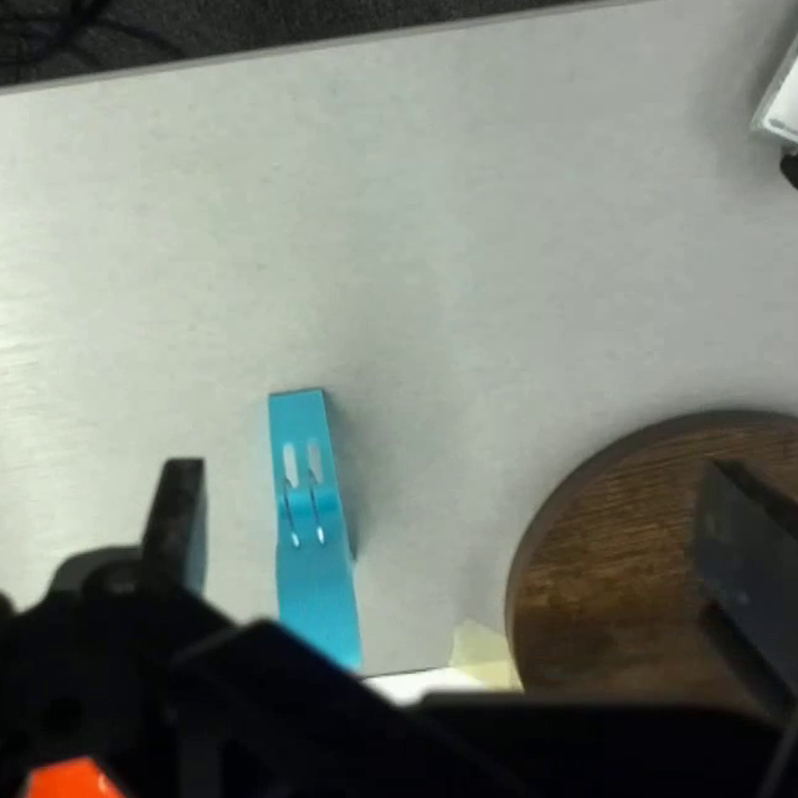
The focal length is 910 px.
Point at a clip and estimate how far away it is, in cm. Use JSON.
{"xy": [319, 617], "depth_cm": 26.0}
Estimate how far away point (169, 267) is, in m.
0.335
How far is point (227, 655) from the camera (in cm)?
9.4
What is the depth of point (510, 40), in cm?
30.8
